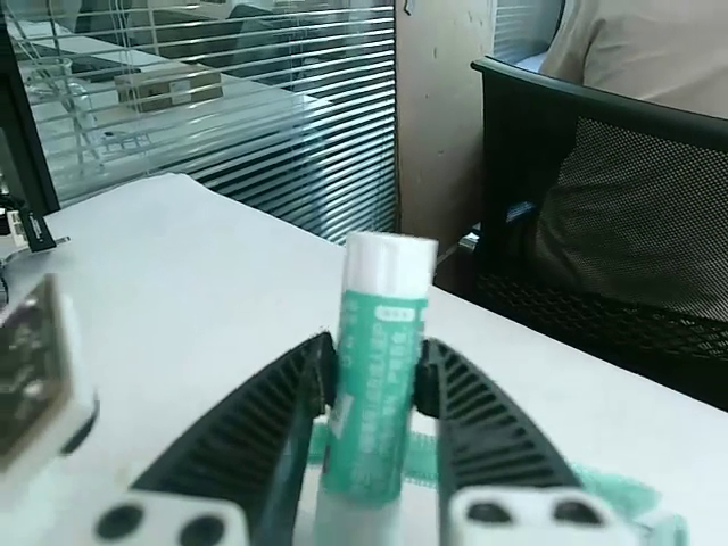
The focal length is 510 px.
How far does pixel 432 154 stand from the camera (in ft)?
4.675

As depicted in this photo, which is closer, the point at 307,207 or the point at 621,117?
the point at 621,117

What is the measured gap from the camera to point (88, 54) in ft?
2.419

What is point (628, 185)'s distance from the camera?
69.3 cm

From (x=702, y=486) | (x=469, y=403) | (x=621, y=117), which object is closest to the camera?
(x=469, y=403)

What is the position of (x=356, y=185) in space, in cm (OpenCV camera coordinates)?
(-5.1, -23.0, 134.5)

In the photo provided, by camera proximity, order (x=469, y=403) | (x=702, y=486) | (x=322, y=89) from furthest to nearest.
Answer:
(x=322, y=89), (x=702, y=486), (x=469, y=403)

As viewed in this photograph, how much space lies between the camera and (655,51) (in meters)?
0.726

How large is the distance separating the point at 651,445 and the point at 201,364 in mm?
379

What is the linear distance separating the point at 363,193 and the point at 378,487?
1.276 meters

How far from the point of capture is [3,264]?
558 mm

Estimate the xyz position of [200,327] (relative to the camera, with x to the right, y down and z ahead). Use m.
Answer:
(-0.169, 0.051, 0.495)

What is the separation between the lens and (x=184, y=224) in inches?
25.97

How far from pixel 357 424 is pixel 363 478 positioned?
0.046ft

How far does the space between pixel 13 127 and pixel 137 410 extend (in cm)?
43.1

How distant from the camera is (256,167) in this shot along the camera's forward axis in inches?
41.87

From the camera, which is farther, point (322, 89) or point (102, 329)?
point (322, 89)

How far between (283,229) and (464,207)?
1.093 metres

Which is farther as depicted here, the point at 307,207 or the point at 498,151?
the point at 307,207

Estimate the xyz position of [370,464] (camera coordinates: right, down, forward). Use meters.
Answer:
(-0.001, 0.049, 0.133)

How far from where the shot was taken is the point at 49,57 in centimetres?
69.0

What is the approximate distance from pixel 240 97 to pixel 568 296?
69.1 centimetres

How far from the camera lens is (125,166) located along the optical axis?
821mm
